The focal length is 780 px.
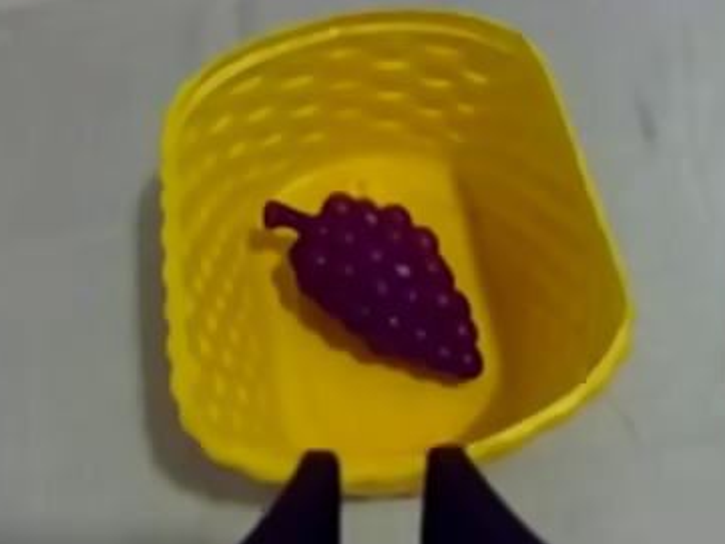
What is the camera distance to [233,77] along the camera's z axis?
39.4 cm

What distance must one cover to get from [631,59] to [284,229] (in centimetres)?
26.6

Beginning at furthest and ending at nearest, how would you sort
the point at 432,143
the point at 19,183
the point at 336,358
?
the point at 19,183 > the point at 432,143 > the point at 336,358

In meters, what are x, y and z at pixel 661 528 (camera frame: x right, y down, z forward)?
(0.157, 0.133, 0.368)

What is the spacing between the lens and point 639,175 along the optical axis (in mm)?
462

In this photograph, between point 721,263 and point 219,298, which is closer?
point 219,298

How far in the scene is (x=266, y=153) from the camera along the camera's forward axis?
0.446m

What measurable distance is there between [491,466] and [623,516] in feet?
0.249

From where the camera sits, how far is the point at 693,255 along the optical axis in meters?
0.435

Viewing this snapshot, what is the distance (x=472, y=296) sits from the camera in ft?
1.421

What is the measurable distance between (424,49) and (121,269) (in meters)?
0.225

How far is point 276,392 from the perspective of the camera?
1.362 ft

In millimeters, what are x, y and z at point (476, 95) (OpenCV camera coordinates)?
(63, -99, 422)

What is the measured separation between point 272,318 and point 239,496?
10.2cm

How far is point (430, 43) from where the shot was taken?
40.6 centimetres

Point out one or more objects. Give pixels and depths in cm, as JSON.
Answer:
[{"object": "yellow basket", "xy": [213, 336], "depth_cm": 37.0}]

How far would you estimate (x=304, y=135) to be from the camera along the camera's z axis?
45.4cm

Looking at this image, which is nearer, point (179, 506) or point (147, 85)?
point (179, 506)
